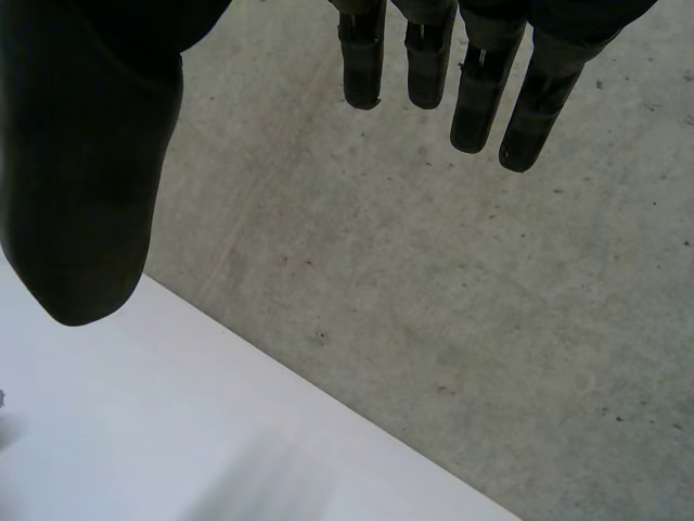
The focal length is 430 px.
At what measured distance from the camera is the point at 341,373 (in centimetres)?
68.7

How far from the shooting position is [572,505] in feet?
2.088

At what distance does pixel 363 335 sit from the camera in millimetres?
674

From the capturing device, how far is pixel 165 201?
2.355 feet

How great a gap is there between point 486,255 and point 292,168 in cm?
32.4

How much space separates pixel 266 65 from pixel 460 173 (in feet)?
1.126

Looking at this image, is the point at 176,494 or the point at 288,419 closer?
the point at 176,494

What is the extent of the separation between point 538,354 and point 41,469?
0.599 m

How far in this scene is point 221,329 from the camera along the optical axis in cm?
69.3

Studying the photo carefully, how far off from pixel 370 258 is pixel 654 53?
0.472m

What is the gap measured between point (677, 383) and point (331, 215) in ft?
1.800

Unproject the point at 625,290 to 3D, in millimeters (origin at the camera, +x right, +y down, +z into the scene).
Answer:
(395, 47, 593)

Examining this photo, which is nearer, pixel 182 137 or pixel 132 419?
pixel 132 419

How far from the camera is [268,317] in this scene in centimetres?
70.3

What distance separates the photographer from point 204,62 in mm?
682

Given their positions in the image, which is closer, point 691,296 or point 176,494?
point 176,494

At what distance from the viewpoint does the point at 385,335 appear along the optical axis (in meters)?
0.667

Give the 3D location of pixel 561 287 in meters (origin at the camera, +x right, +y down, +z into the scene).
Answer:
(0.312, 0.043, 0.609)

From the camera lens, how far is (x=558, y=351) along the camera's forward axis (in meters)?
0.618

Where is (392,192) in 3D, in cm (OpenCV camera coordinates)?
(7.4, -9.7, 64.6)
